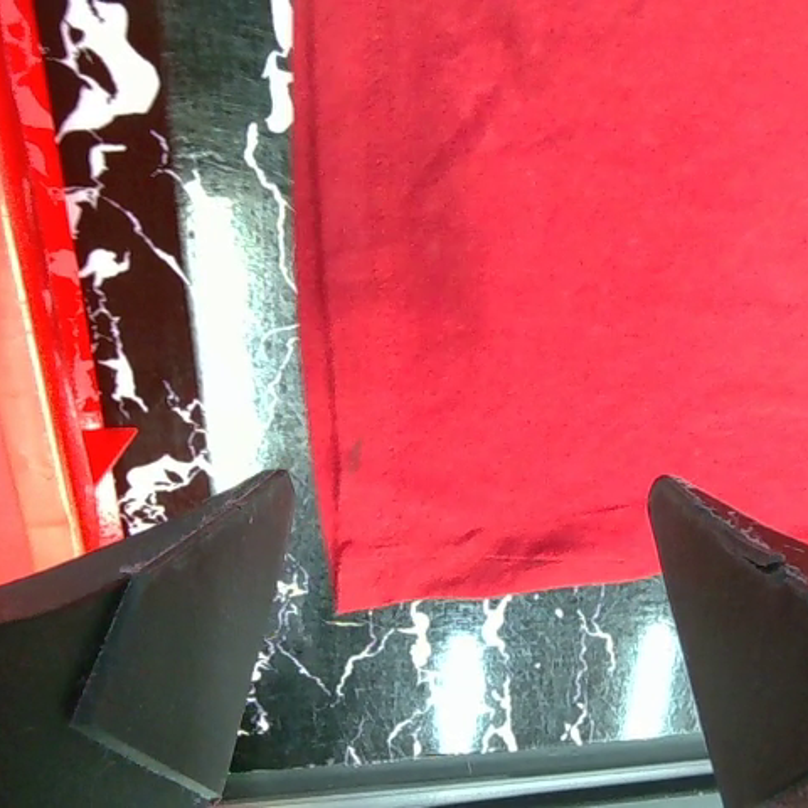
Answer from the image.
1. How far does the hand have to reach forward to get level with the red cloth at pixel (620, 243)? Roughly is fine.
About 124 millimeters
2. Is the closest approach of the TCP's axis to the red cloth within 20 millimeters?
No
